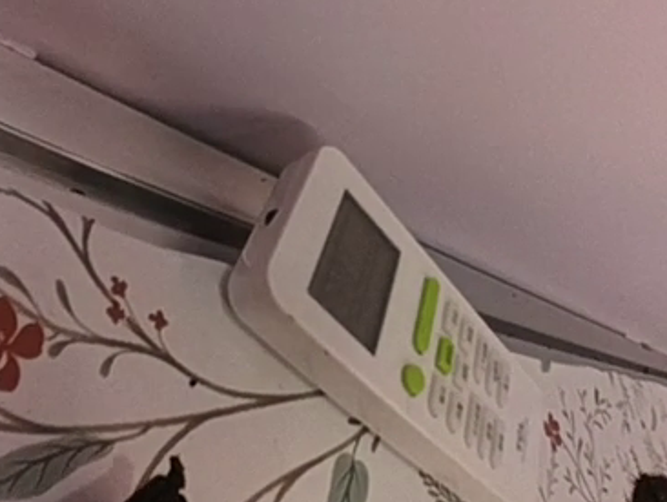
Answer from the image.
the surface at <403, 254> behind the surface at <110, 391> (depth): 6 cm
the surface at <153, 433> distance to camera: 12 cm
the surface at <631, 484> camera distance: 34 cm
